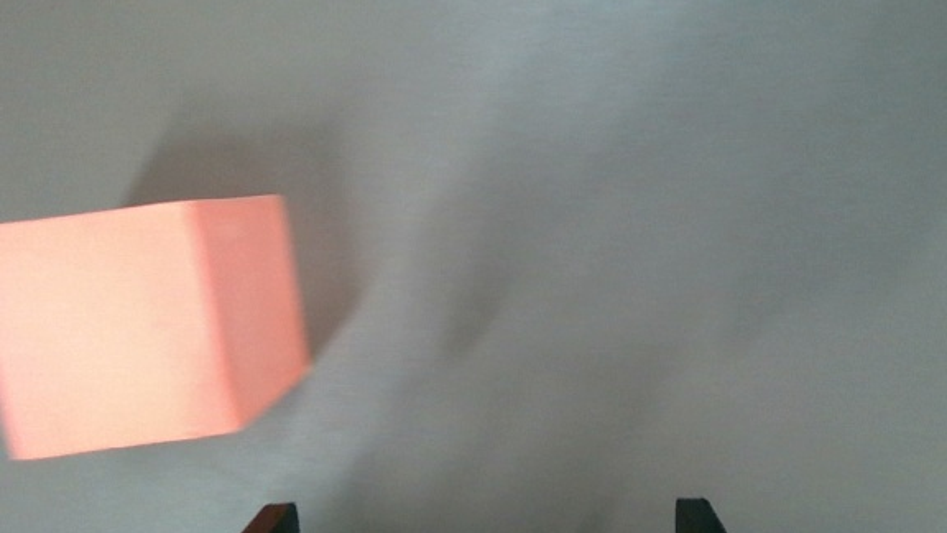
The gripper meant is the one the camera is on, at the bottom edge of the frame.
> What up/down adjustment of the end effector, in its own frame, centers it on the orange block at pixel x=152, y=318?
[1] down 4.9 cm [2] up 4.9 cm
[2]
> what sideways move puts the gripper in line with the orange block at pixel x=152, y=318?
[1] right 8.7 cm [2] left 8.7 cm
[2]
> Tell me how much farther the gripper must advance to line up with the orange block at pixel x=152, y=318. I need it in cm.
0.6 cm
